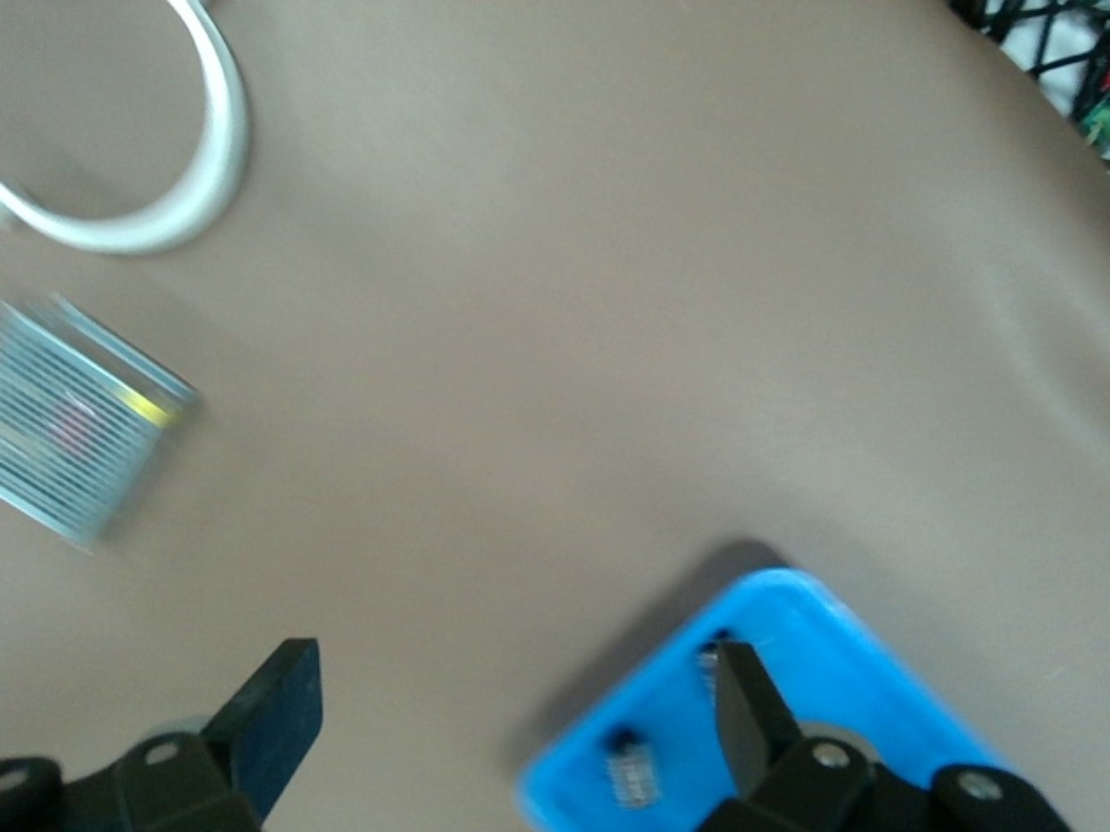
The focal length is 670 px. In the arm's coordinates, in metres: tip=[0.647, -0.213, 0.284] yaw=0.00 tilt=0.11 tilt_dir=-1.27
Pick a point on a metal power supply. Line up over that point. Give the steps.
Metal power supply: at (78, 425)
Spot straight below the gripper: (531, 434)
Gap right in the image ≈ -0.277 m
Gap up in the image ≈ 0.019 m
Image right, in the arm's axes = (cos(yaw), sin(yaw)) = (cos(0.00), sin(0.00)) = (1.000, 0.000)
Image up, in the arm's axes = (-sin(yaw), cos(yaw)) = (0.000, 1.000)
Move = gap right × image right + gap up × image up = -0.277 × (1.000, 0.000) + 0.019 × (0.000, 1.000) = (-0.277, 0.019) m
New position = tip + move = (0.647, -0.213) + (-0.277, 0.019) = (0.370, -0.194) m
Distance to move = √((-0.277)² + 0.019²) = 0.278 m
Already lined up (within 0.02 m)? 0.278 ≥ 0.02, so no
